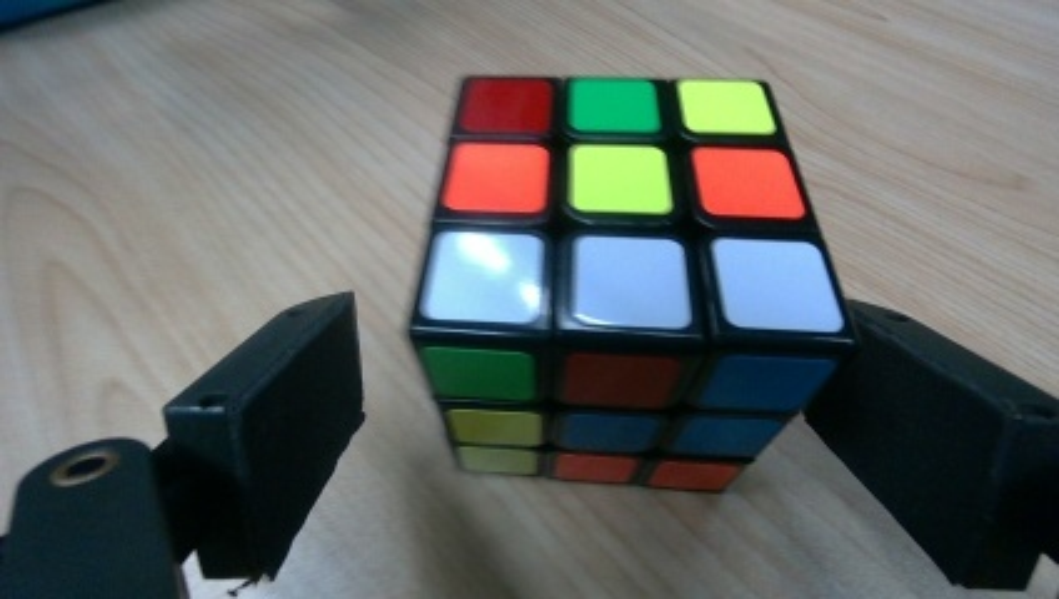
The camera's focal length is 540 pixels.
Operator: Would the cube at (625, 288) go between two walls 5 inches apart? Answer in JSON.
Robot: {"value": true}
